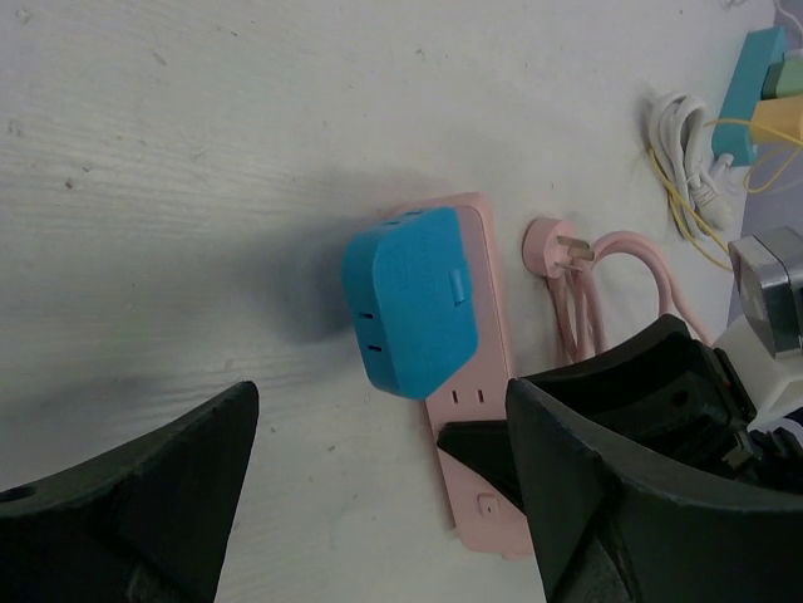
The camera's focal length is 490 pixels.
Q1. Someone who gets it right says the plug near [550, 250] is on which side of the gripper in the camera view, right or left?
A1. Right.

Q2. If the plug and the blue adapter swapped places, which way would the plug have to move across the image, left or right?
A2. Left.

Q3. Suppose a cable pulls the plug and the blue adapter toward the lens at the same speed. Does the plug arrive first?
A3. No.

Q4. Would the plug need a longer hook than the blue adapter to pull it in to the camera?
A4. Yes.

